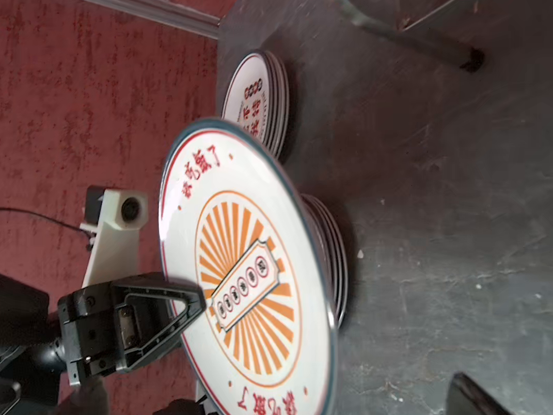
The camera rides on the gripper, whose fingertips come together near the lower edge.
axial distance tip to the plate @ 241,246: 11.1 centimeters
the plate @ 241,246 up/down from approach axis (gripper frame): Down: 2.5 centimeters
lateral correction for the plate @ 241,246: Left: 1.9 centimeters
